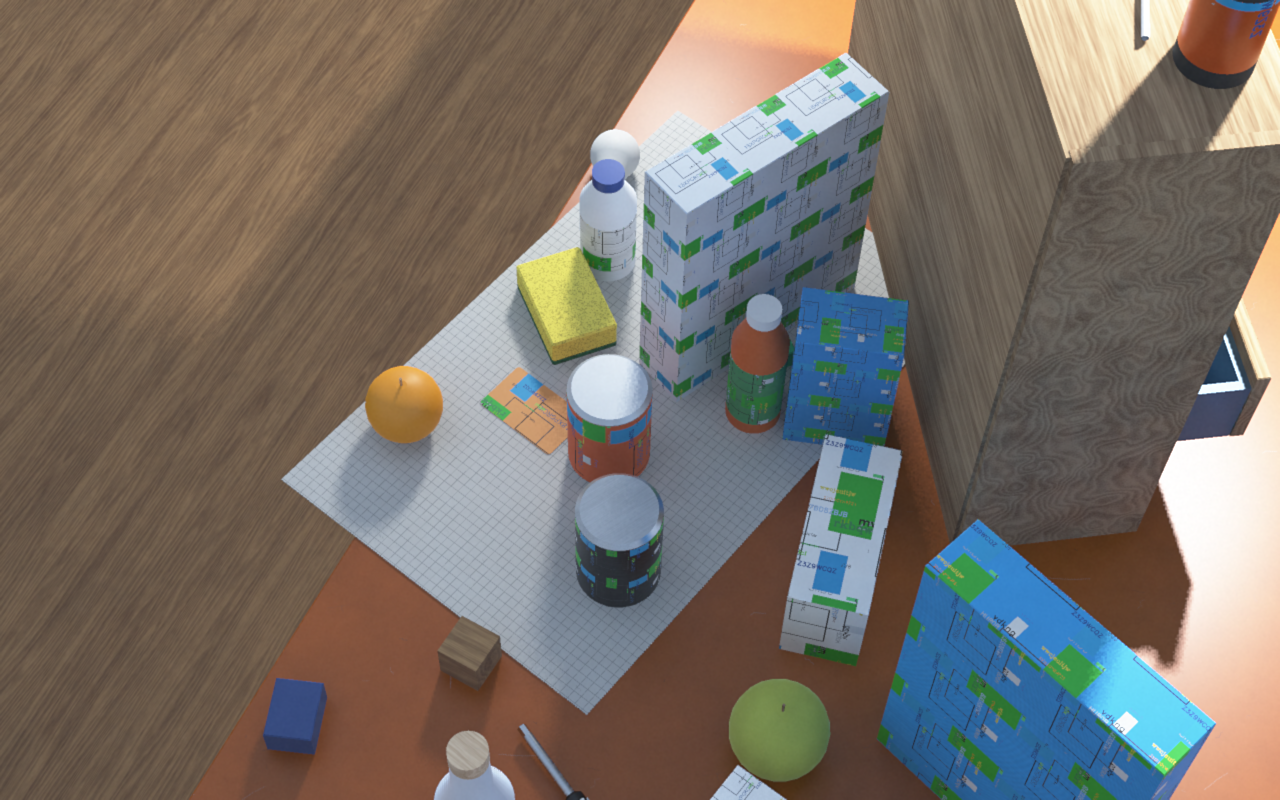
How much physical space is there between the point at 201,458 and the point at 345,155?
0.551 meters

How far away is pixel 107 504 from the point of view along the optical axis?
2.690m

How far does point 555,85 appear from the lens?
3.104 metres

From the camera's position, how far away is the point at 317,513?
2.688 m

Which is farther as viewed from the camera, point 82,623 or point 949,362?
point 82,623

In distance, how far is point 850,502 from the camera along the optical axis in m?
1.704

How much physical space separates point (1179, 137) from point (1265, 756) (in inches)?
23.53

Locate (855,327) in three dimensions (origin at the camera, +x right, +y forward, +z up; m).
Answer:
(0.183, 1.727, 0.062)

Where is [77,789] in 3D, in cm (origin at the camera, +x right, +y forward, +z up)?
(-68.5, 247.2, -47.4)

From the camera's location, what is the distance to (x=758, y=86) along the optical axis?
6.834 ft

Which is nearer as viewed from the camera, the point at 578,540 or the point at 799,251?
the point at 578,540

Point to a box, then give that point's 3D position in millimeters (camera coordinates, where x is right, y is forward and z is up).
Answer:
[840, 550], at (166, 1679, -124)

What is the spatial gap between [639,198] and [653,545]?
449 millimetres

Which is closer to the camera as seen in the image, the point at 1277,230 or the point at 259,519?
the point at 1277,230

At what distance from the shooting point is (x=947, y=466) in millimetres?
1772

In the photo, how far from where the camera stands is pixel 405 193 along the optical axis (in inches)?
117.51

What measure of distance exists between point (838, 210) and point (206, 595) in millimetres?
1175

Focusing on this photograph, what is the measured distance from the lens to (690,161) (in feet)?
5.460
